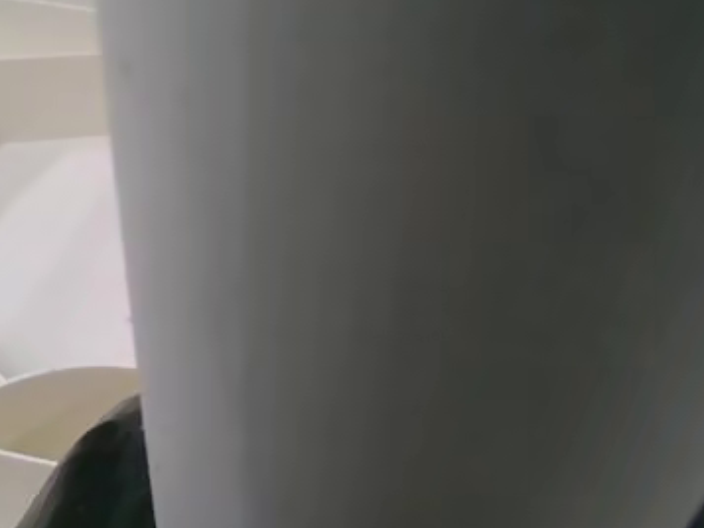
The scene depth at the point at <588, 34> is 4.1 centimetres.
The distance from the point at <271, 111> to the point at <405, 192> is 0.8 centimetres.
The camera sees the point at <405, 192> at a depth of 4.3 centimetres.
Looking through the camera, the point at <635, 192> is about 4.4 centimetres away.
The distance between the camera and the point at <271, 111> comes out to 4.2 centimetres.
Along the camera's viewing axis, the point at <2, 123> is 28.8 centimetres out.
